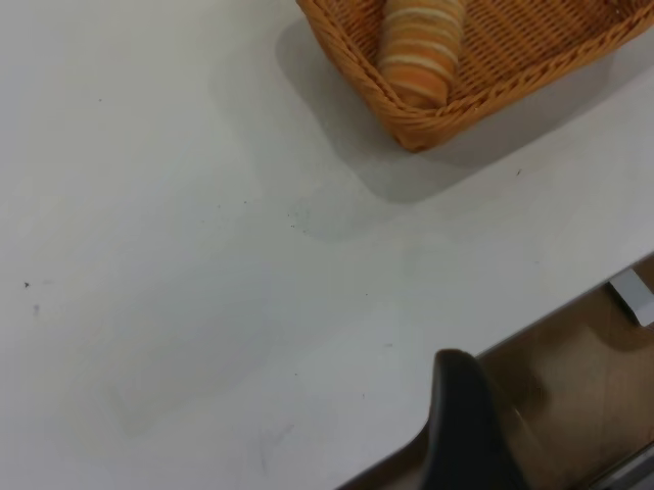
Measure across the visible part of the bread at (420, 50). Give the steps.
Real size: about 5.8 cm
Endpoints: (381, 45), (457, 56)
Apparent size = sqrt((457 - 381)^2 + (56 - 45)^2) = 77 px
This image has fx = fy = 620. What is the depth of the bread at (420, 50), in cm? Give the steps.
Distance = focal length * real size / apparent size = 620 * 5.8 / 77 = 46.7 cm
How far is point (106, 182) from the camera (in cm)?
46.1
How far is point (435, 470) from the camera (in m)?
0.086
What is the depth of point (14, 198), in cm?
45.0
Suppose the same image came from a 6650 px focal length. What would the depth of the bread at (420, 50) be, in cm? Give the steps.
Distance = focal length * real size / apparent size = 6650 * 5.8 / 77 = 500.9 cm
